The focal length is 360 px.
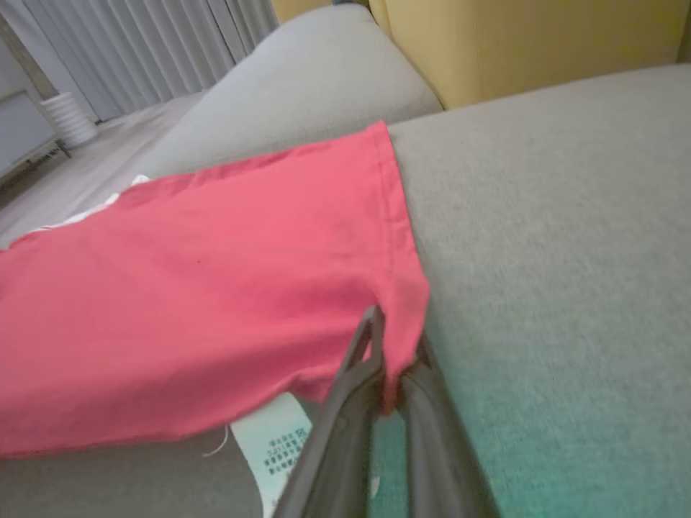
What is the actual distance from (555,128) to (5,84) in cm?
384.5

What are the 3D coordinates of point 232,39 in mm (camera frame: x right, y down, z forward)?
(-997, -1952, 3401)

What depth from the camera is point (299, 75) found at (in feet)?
2.467

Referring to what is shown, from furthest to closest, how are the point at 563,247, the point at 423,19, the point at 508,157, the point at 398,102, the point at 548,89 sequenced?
1. the point at 423,19
2. the point at 398,102
3. the point at 548,89
4. the point at 508,157
5. the point at 563,247

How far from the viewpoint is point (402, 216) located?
0.210 meters

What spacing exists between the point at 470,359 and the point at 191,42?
13.329 ft

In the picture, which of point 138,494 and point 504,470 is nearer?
point 504,470

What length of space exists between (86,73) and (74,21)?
41.9 cm

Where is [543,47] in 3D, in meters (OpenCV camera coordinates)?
(0.252, -0.271, 0.441)

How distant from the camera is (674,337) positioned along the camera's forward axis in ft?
0.391

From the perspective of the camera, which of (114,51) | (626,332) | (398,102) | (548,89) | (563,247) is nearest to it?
(626,332)

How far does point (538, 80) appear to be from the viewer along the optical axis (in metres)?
0.465

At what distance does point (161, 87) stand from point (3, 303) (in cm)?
400.0

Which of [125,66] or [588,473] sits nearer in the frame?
[588,473]

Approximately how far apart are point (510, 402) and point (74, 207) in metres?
2.203

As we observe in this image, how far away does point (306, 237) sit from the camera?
0.719 ft

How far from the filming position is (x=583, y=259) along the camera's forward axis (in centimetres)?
15.9

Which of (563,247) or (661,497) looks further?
(563,247)

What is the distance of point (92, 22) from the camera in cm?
331.7

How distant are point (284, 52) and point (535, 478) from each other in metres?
1.221

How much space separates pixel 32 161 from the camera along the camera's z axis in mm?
2839

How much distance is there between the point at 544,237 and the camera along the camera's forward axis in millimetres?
175

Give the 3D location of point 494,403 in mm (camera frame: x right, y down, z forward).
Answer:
(55, 54, 123)
